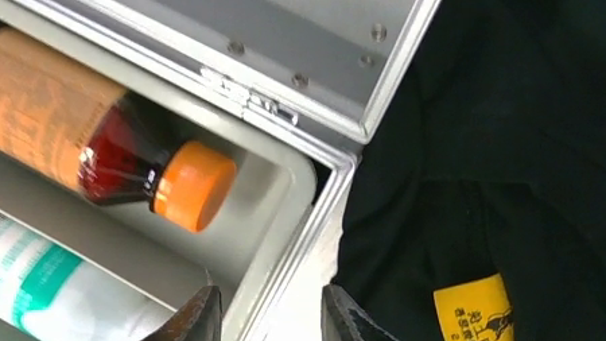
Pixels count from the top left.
The separation between the fingertips and the yellow label near <476, 321> measures 4.8 inches.
The black cloth near <536, 154> has a depth from the camera of 8.4 inches.
